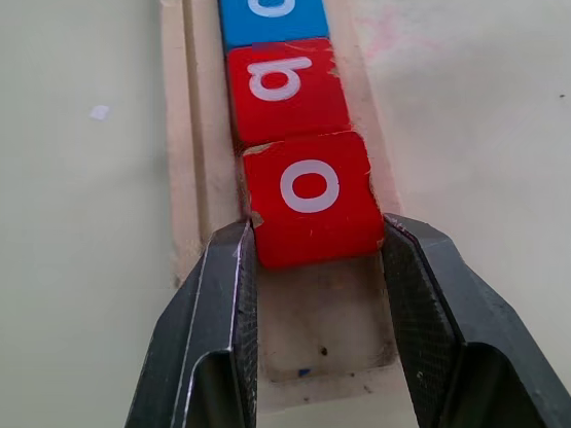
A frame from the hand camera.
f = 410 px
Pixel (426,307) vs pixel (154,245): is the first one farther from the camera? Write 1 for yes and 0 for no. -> 0
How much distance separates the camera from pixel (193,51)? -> 12.5 centimetres.
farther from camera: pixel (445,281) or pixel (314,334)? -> Pixel (314,334).
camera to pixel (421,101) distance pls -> 12.5 centimetres.
